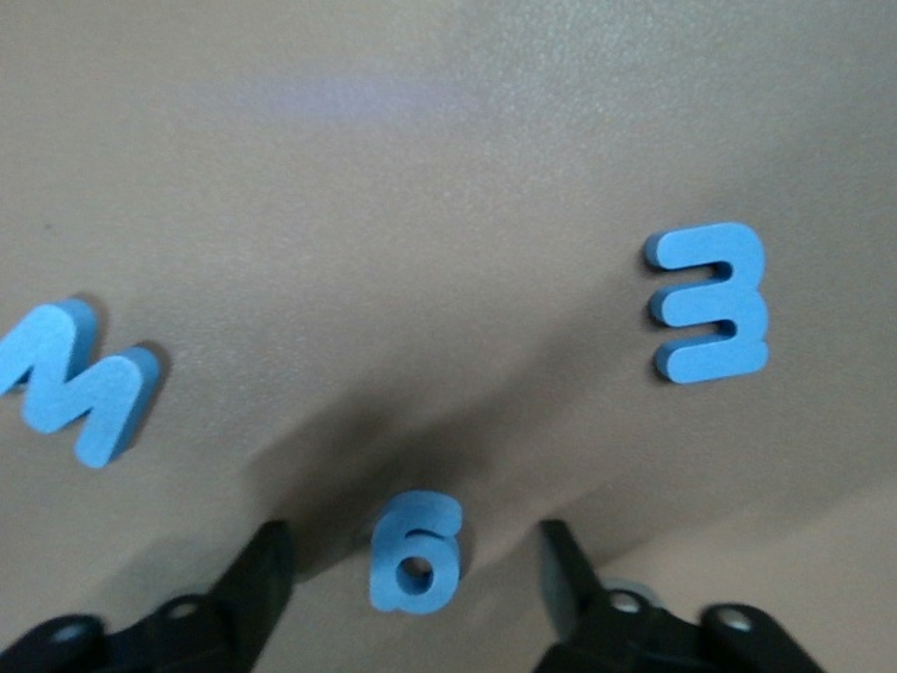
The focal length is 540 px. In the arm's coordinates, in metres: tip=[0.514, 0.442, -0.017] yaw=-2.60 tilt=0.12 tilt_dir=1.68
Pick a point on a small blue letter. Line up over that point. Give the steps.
Small blue letter: pixel (414, 567)
Spot straight below the gripper: (415, 536)
Gap right in the picture ≈ 0.001 m
Gap up in the picture ≈ 0.002 m
Picture right, in the arm's axes = (cos(yaw), sin(yaw)) = (cos(-2.60), sin(-2.60)) = (-0.857, -0.516)
Picture up, in the arm's axes = (-sin(yaw), cos(yaw)) = (0.516, -0.857)
Move = gap right × picture right + gap up × picture up = 0.001 × (-0.857, -0.516) + 0.002 × (0.516, -0.857) = (0.000, -0.002) m
Goal = tip + move = (0.514, 0.442) + (0.000, -0.002) = (0.514, 0.440) m
Distance to move = √(0.000² + (-0.002)²) = 0.002 m
Lined up before the move (within 0.02 m)? 0.002 < 0.02, so yes
